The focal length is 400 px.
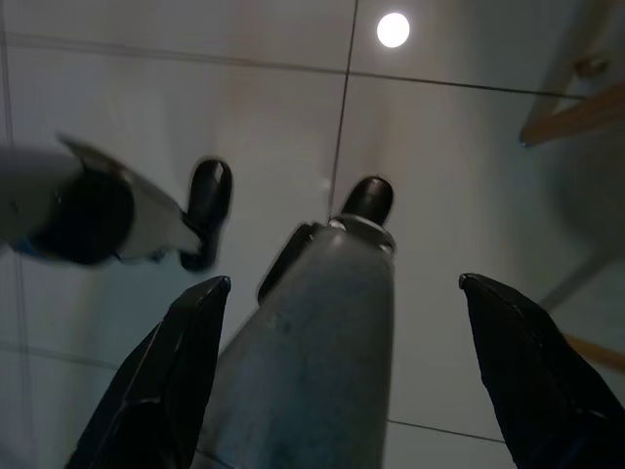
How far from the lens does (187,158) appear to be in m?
0.625

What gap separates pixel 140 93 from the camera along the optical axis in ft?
2.016

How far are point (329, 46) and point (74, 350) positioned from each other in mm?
723

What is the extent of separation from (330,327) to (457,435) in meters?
0.648

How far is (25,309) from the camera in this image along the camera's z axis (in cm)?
75.8

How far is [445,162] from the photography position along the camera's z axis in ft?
1.896

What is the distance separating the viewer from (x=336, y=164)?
597 mm

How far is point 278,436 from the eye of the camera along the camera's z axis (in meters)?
0.107

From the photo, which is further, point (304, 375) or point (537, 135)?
point (537, 135)

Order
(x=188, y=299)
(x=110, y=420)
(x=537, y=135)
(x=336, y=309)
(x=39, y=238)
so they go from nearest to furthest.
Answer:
(x=110, y=420) < (x=188, y=299) < (x=336, y=309) < (x=39, y=238) < (x=537, y=135)

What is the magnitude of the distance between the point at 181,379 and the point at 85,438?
0.057 feet

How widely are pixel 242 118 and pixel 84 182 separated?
13.37 inches

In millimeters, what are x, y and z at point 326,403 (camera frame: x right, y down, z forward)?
(5, 52, 119)

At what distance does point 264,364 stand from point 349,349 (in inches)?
1.24

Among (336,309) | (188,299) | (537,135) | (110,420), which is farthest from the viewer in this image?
(537,135)

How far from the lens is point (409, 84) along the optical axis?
0.565 metres

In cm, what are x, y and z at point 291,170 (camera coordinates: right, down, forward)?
(-3.0, -9.1, 60.8)

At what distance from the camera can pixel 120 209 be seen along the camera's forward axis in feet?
1.076

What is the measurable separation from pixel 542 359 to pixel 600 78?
1.995ft

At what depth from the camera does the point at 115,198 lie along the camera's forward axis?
0.321 meters

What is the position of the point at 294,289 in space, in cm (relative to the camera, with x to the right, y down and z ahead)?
(-0.7, 2.3, 15.3)

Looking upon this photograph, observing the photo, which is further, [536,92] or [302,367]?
[536,92]
